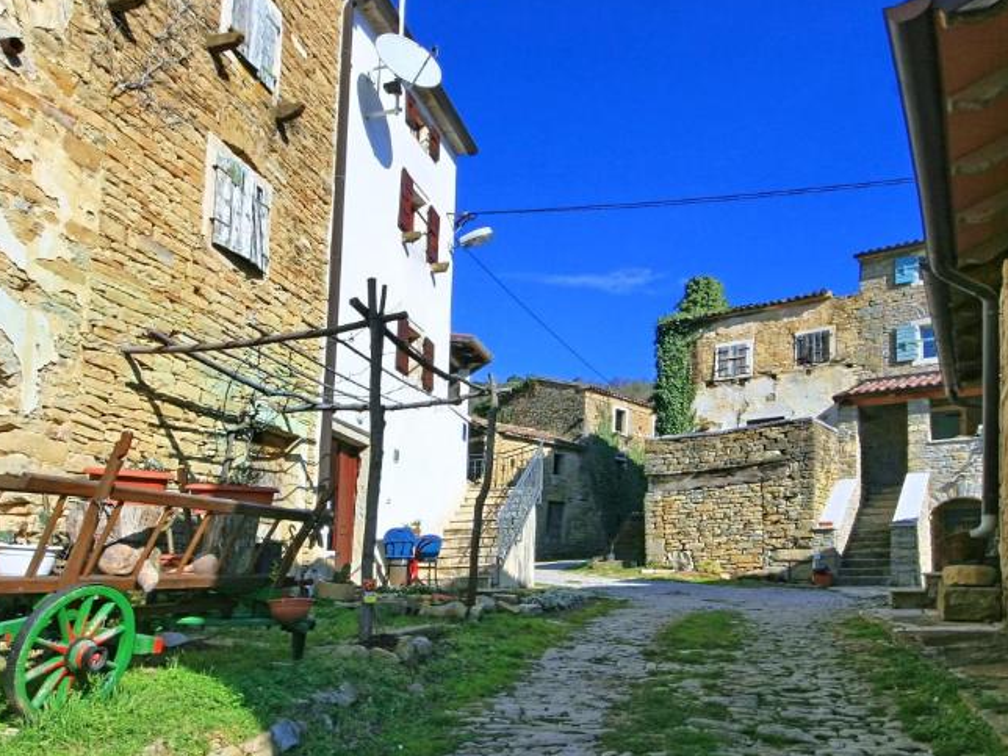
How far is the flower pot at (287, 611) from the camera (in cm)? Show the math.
Endpoints: (267, 605), (313, 605)
Real size: about 29.2 cm
Apparent size = 313 - 267 = 46 px
Focal length: about 970 px
Depth = focal length * real size / apparent size = 970 * 29.2 / 46 = 615.7 cm
